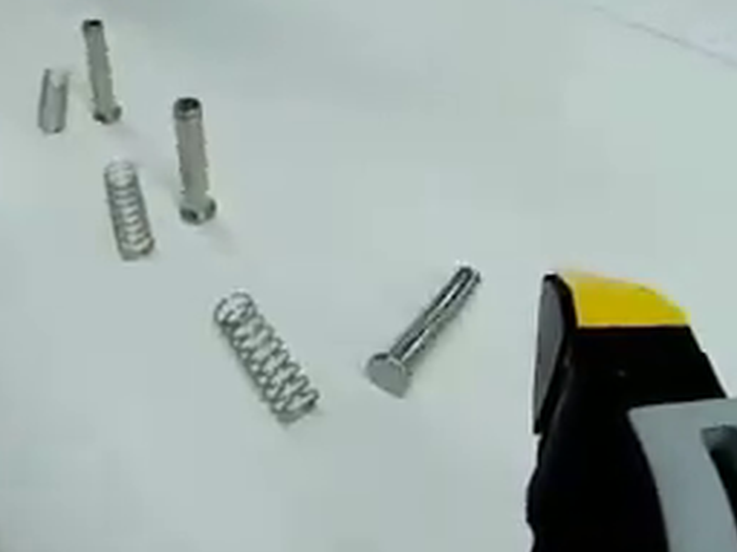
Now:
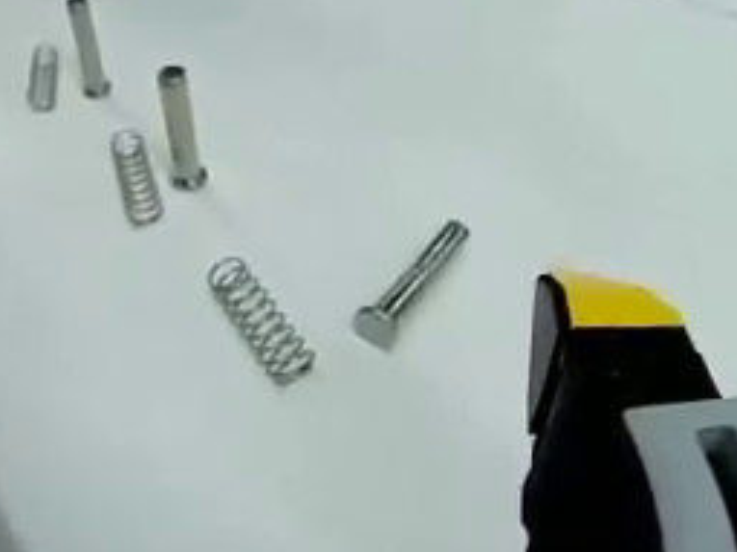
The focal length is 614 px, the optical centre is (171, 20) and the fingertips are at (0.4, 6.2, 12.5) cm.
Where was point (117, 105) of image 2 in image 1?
[128, 131]
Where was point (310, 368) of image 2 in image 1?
[314, 407]
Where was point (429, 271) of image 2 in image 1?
[441, 317]
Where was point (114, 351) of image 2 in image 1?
[114, 383]
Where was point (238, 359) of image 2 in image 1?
[242, 395]
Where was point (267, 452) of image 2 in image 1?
[268, 488]
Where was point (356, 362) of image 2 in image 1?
[366, 406]
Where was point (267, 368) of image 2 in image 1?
[271, 405]
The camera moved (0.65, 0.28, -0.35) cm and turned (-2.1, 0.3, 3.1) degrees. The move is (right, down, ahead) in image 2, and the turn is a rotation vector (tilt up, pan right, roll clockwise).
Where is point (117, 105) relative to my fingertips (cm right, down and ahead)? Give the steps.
Match in image 1: (128, 131)
Lens distortion: too large to triangulate
Depth ≈ 33.2 cm
Right of the camera = (x − centre x) × depth / focal length = (117 − 171) × 33.2 / 614 = -2.9 cm
Down from the camera = (y − centre y) × depth / focal length = (105 − 20) × 33.2 / 614 = 4.6 cm
From the fingertips = (right, down, depth) − fingertips = (-2.9, 4.6, 33.2) − (0.4, 6.2, 12.5) = (-3.3, -1.6, 20.7) cm
Between the fingers? no
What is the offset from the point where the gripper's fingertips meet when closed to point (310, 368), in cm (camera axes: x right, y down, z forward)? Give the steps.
Match in image 1: (314, 407)
Lens distortion: too large to triangulate
Depth ≈ 17.2 cm
Right of the camera ≈ 4.5 cm
Down from the camera ≈ 11.3 cm
From the fingertips = (right, down, depth) − fingertips = (4.5, 11.3, 17.2) − (0.4, 6.2, 12.5) = (4.1, 5.1, 4.7) cm
Between the fingers? no
